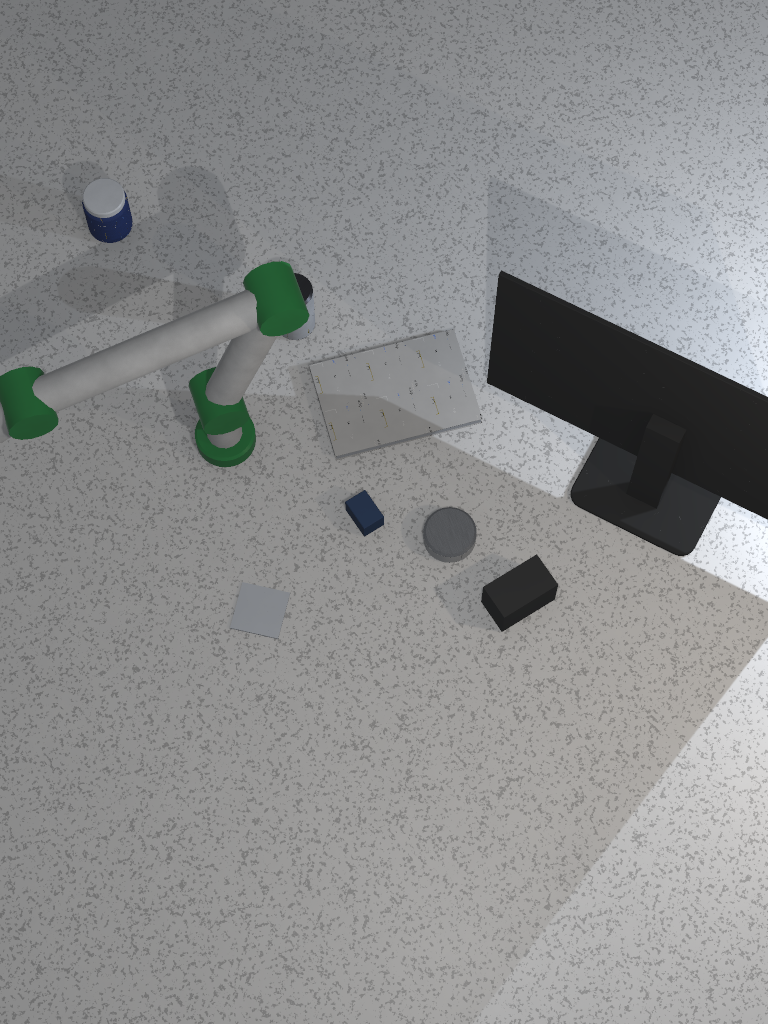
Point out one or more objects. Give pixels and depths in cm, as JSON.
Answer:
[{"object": "block", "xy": [519, 593], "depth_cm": 315.4}, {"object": "can", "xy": [449, 534], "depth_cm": 323.0}]

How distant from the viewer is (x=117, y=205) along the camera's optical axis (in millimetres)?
3372

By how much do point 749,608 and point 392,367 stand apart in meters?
0.70

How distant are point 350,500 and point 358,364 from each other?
0.25 meters

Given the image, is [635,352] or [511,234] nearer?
[635,352]

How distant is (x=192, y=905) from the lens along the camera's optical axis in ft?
10.02

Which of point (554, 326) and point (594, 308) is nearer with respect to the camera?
point (554, 326)

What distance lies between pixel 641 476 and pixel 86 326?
962mm

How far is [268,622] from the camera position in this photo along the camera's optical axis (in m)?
3.21

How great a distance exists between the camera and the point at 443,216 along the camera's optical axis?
3477 mm

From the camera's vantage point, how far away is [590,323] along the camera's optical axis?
2.89m

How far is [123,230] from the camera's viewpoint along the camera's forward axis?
11.263ft

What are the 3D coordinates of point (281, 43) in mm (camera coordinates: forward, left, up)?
(3603, 182, 832)

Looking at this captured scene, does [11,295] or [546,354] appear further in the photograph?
[11,295]

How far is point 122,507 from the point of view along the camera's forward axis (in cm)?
328.5

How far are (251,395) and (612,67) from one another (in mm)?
889

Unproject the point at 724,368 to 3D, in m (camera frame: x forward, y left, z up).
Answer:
(3.373, -0.566, 0.238)

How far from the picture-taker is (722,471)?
3.09 m
